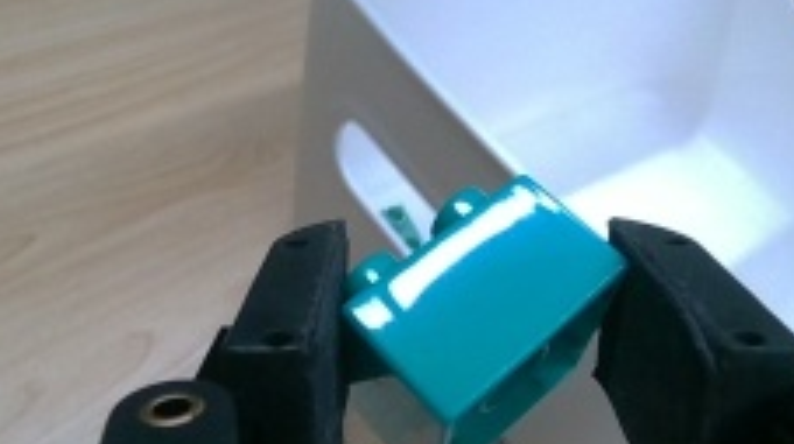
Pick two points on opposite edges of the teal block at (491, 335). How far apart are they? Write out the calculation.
True size: about 2.5 cm
Endpoints: (413, 253), (545, 393)
Size in the image = sqrt((545 - 413)^2 + (393 - 253)^2) = 192 px
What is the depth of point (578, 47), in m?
0.366
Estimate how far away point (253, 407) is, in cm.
7.3
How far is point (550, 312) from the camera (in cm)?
9.0
